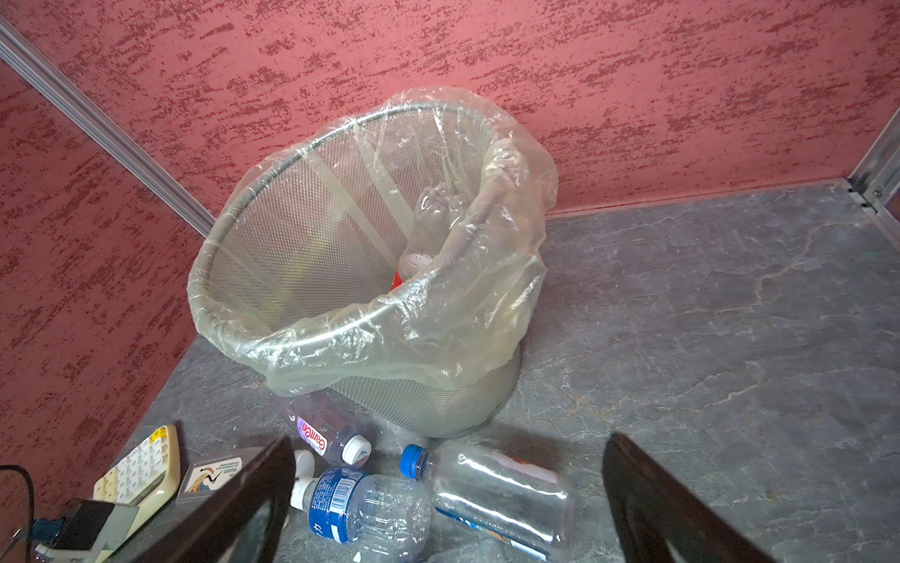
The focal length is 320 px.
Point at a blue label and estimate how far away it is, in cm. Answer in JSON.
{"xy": [335, 485], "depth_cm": 34.1}
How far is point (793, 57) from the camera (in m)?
0.363
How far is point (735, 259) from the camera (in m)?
0.413
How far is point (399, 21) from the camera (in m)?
0.394
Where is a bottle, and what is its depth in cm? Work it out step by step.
Pixel: (511, 499)
Edge pixels: (404, 450), (571, 527)
Span in pixels = sqrt((571 - 404)**2 + (527 - 450)**2) = 184 px
Real span ~ 17.5 cm
Depth = focal length * real span / span in pixels = 320 * 17.5 / 184 = 30.4 cm
